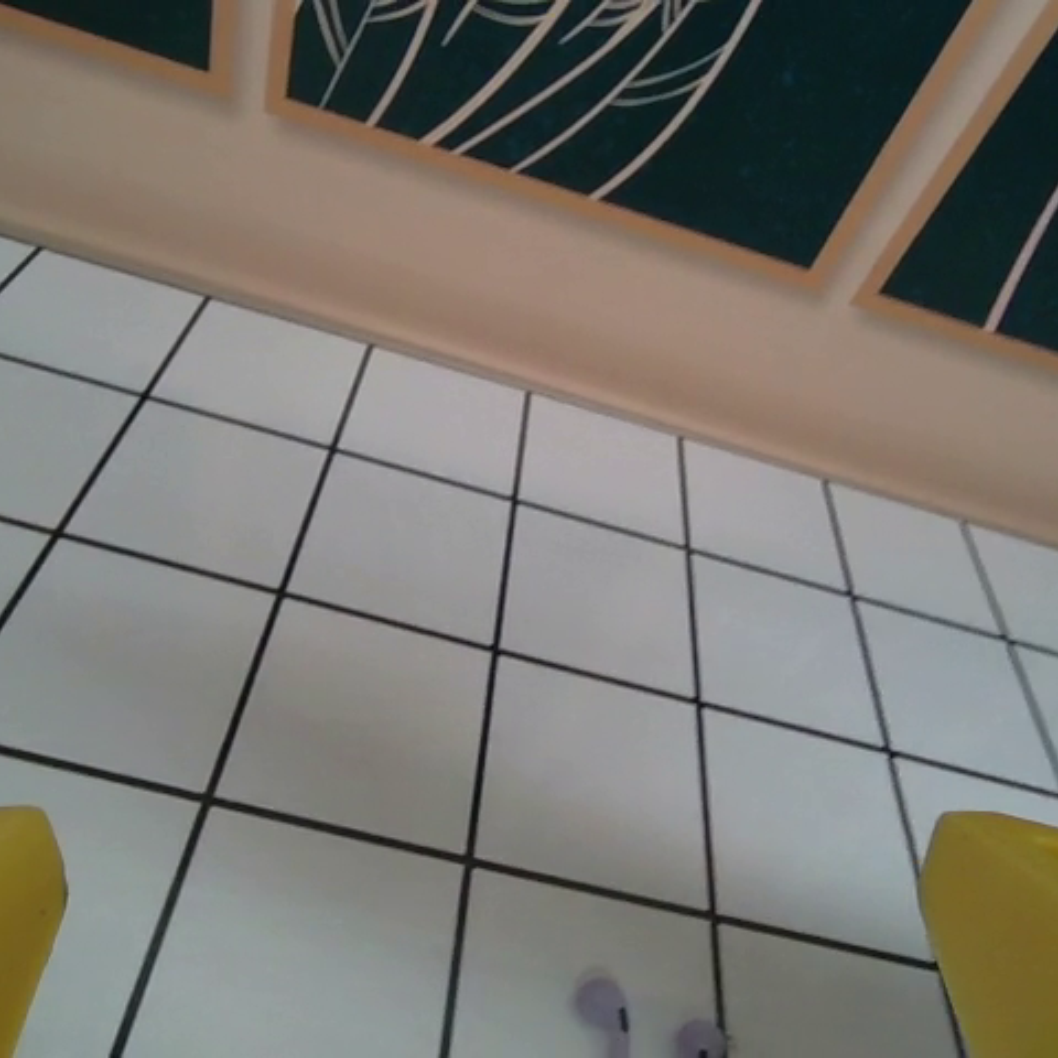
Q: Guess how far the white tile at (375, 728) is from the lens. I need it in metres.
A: The camera sees the white tile at (375, 728) at a depth of 0.356 m.
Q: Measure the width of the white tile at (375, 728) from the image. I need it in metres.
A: The white tile at (375, 728) is approximately 0.094 m in width.
